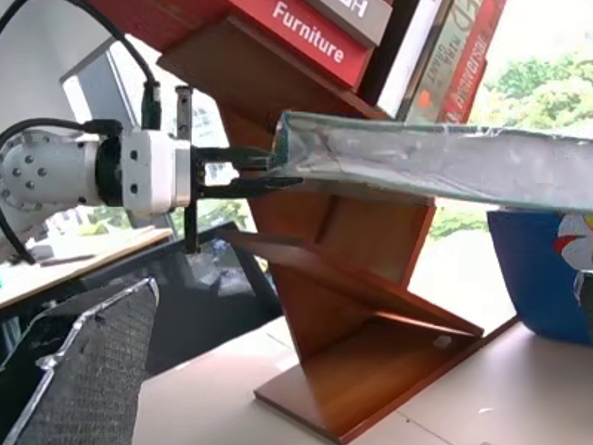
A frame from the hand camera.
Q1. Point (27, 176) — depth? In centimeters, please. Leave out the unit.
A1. 38.2

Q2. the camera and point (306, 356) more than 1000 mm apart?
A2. No

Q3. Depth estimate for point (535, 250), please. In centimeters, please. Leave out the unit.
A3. 44.5

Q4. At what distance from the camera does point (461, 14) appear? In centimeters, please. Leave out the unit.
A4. 47.7

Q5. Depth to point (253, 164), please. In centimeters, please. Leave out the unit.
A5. 41.3

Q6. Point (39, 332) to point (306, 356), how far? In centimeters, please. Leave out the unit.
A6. 52.6

